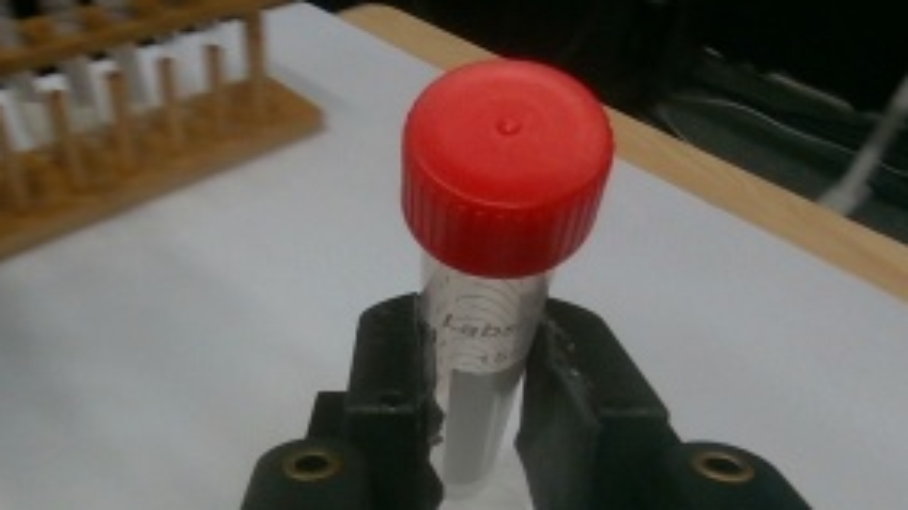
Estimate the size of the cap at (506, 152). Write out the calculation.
Actual span ≈ 2.2 cm
Endpoints: (506, 62), (506, 277)
Apparent span = 277 - 62 = 215 px
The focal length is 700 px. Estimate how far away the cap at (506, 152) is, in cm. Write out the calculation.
Distance from the camera = focal length × actual span / apparent span = 700 × 2.2 / 215 = 7.2 cm
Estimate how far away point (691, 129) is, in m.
1.802
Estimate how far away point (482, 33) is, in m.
1.615
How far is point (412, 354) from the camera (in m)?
0.085
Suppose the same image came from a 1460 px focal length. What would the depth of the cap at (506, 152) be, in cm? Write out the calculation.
Distance from the camera = focal length × actual span / apparent span = 1460 × 2.2 / 215 = 14.9 cm
